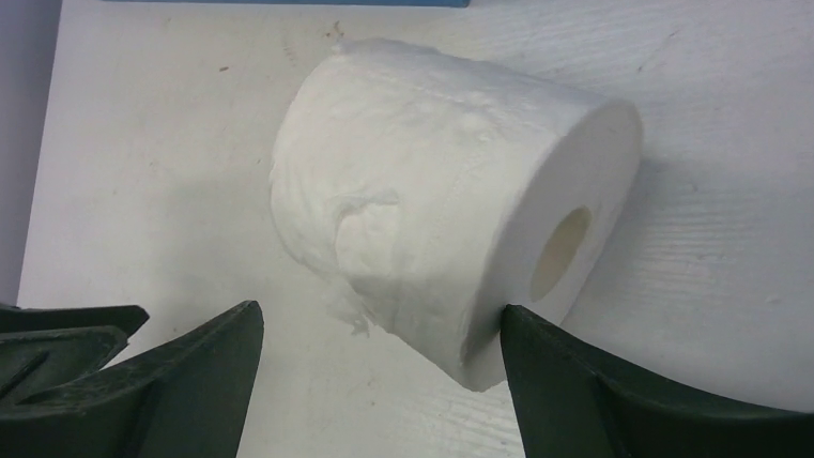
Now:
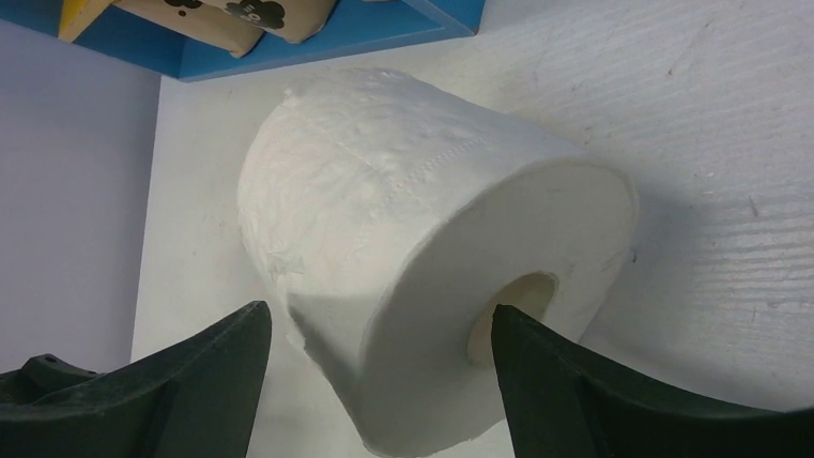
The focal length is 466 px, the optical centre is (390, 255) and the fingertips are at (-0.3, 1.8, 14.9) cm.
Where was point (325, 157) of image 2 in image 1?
[405, 99]
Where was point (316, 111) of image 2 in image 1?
[375, 65]
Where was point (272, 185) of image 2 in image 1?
[335, 128]
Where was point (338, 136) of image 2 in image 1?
[412, 82]
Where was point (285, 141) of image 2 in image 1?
[344, 90]
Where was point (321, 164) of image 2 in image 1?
[402, 104]
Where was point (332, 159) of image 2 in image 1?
[414, 100]
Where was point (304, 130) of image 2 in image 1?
[366, 79]
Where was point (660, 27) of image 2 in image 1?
[635, 29]
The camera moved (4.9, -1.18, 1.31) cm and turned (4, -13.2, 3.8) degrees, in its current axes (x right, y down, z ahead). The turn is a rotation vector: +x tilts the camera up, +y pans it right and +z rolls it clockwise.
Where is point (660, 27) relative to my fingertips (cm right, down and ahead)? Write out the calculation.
Match in image 1: (635, 29)
Lens distortion: small
Corrected for the turn = (635, 29) rotated by (-4, 13.2, -3.8) degrees = (763, 14)
Shift in x = 763 − 660 = 103 px
Pixels from centre = 763 − 390 = 373 px
Depth = (focal length × move right − pixels from centre × move ahead) / shift = (466 × 4.9 − 373 × 1.31) / 103 = (2283.4 − 488.63) / 103 = 1794.77 / 103 = 17.4 cm
Right of the camera = (x − centre x) × depth / focal length = (660 − 390) × 17.4 / 466 = 10.1 cm
Down from the camera = (y − centre y) × depth / focal length = (27 − 255) × 17.4 / 466 = -8.5 cm
Offset = (right, down, depth) − fingertips = (10.1, -8.5, 17.4) − (-0.3, 1.8, 14.9) = (10.4, -10.3, 2.5) cm
Between the fingers? no
